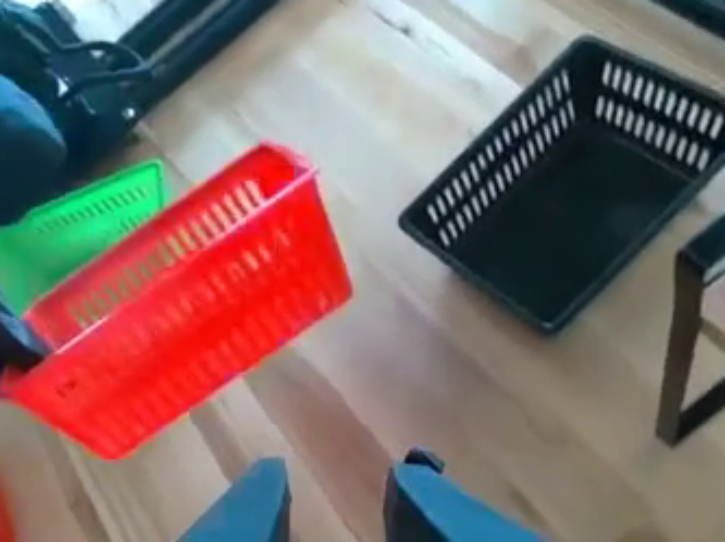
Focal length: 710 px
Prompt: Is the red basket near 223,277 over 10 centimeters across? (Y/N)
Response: N

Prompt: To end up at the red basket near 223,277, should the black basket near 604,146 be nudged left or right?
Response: Left

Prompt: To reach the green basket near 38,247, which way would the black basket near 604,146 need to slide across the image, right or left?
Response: Left

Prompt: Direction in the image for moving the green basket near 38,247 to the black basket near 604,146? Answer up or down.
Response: Up

